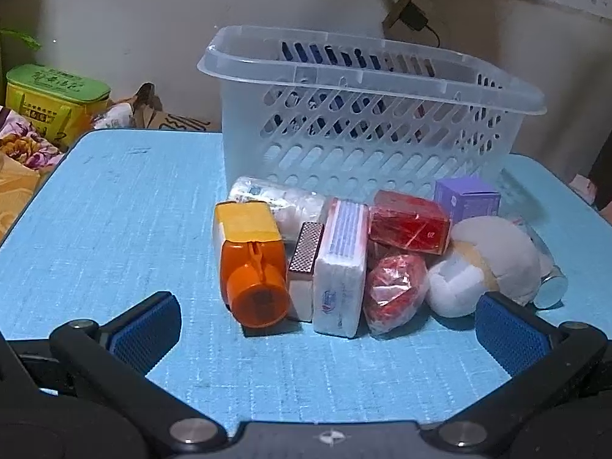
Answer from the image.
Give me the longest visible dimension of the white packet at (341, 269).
84 millimetres
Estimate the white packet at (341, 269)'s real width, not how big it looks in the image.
27 millimetres
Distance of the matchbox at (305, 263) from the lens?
257 millimetres
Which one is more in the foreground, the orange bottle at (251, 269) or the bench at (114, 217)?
The orange bottle
